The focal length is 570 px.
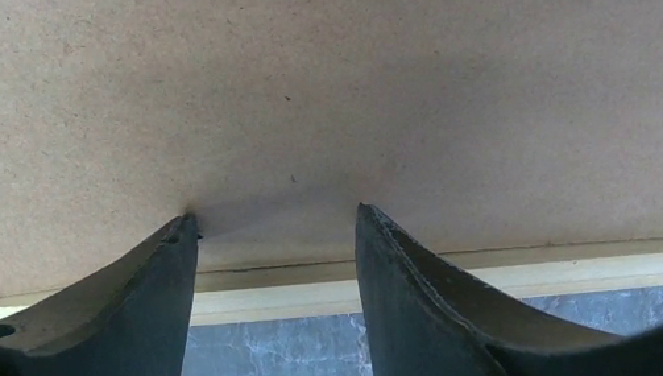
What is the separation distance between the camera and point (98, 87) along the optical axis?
0.381 ft

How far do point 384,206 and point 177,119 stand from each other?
6.0 centimetres

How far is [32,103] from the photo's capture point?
11.6 centimetres

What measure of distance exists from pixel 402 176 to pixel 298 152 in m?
0.029

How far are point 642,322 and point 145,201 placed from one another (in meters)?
0.178

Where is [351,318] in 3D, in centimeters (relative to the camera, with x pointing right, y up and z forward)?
(0.6, -4.4, 19.6)

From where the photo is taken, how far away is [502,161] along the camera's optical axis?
149 mm

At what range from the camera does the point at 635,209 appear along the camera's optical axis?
6.57 inches

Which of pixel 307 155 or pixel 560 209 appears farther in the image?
pixel 560 209

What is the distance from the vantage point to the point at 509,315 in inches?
3.19

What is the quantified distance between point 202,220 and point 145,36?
0.054 metres

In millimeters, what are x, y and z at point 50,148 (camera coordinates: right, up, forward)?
(-64, 9, 124)

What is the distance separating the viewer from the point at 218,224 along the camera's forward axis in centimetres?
14.9

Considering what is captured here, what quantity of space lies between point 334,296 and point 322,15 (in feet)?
0.284

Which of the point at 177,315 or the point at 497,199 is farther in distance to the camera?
the point at 497,199

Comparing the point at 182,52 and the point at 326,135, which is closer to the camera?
the point at 182,52

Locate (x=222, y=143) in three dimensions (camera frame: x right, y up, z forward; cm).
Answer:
(-2.6, 1.0, 13.1)

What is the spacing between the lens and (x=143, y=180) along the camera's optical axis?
13.5cm

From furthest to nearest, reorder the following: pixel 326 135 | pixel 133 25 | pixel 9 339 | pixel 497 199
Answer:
pixel 497 199 > pixel 326 135 > pixel 133 25 > pixel 9 339

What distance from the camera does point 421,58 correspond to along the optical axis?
0.124 meters

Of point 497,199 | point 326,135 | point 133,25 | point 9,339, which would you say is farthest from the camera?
point 497,199

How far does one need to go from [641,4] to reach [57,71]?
0.403 feet

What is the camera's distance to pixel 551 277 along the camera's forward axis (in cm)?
17.7
